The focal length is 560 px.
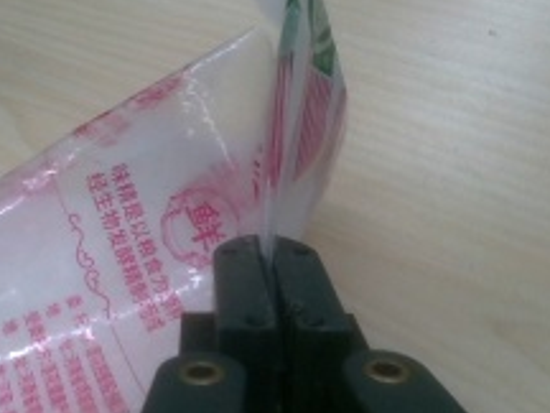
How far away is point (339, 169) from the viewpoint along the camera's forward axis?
0.736 ft

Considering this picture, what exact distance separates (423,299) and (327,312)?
0.113 m

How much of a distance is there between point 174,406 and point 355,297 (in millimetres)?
130

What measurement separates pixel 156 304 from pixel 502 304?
11.5cm

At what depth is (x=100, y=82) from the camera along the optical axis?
0.264 meters

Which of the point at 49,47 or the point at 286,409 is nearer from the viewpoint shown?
the point at 286,409

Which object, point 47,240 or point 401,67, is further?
point 401,67

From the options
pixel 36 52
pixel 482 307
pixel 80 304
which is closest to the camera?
pixel 80 304

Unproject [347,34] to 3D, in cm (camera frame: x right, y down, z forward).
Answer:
(3.5, -8.5, 28.8)

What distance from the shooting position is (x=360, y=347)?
0.258 feet

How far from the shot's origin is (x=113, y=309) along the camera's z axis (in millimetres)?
129

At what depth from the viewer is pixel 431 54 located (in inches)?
10.80

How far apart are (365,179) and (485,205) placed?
44 mm

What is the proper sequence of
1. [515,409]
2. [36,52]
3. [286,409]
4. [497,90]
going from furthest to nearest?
1. [36,52]
2. [497,90]
3. [515,409]
4. [286,409]

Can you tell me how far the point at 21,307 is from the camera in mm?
128

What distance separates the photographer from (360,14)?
30.0cm

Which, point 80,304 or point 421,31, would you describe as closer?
point 80,304

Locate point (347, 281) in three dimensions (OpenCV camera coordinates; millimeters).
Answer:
(24, 25, 189)

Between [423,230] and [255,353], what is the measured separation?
0.457ft

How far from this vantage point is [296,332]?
0.252ft

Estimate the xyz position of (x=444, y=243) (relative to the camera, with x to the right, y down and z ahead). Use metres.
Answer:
(0.058, 0.013, 0.200)

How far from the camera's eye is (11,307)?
12.8cm

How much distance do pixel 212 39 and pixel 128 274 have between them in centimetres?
18.5
